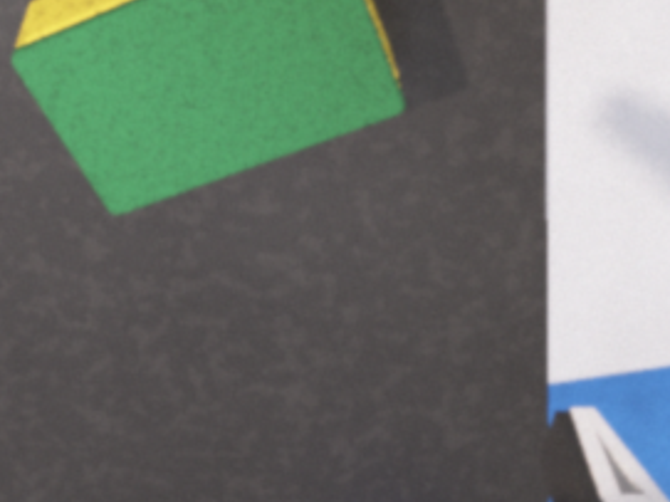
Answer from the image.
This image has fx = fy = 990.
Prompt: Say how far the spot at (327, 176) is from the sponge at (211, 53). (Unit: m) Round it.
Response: Just about 0.09 meters.

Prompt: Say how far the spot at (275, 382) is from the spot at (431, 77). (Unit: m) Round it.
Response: Just about 0.15 meters.

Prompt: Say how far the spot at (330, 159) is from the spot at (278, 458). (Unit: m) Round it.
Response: Just about 0.16 meters.

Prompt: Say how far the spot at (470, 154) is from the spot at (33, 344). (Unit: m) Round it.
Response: Just about 0.18 meters.

